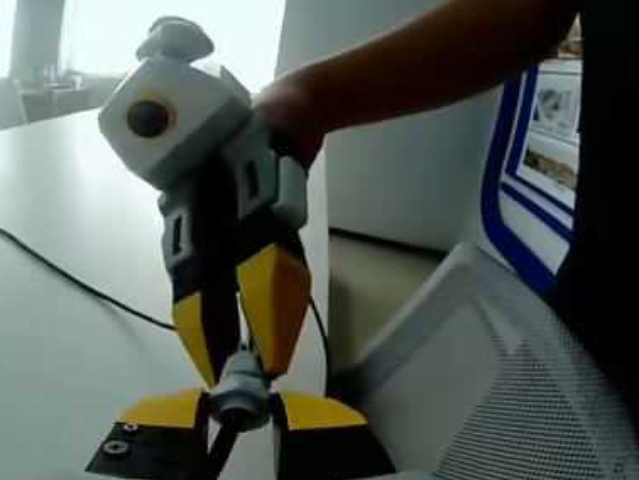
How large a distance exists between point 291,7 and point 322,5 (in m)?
0.19

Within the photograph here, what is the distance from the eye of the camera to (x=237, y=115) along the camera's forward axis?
7.02 inches

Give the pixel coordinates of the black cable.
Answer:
(208, 474)

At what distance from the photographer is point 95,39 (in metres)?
2.09

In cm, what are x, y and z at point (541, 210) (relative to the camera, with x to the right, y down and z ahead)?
(115.1, -13.7, 156.8)

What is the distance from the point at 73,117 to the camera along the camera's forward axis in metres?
1.23

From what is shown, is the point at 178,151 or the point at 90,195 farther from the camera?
the point at 90,195

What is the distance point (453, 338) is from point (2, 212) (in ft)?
2.22

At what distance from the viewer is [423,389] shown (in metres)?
0.30

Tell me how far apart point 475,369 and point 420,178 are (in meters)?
2.20

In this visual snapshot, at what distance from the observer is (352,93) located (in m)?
0.26

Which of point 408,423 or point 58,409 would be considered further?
point 408,423

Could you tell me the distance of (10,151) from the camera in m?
0.70

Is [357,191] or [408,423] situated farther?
[357,191]

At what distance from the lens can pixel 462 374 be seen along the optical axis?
27.4 centimetres

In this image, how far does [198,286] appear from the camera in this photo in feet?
0.52

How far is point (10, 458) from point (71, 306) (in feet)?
0.65

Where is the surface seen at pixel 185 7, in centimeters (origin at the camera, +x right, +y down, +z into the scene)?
(-85.9, -165.7, 200.8)
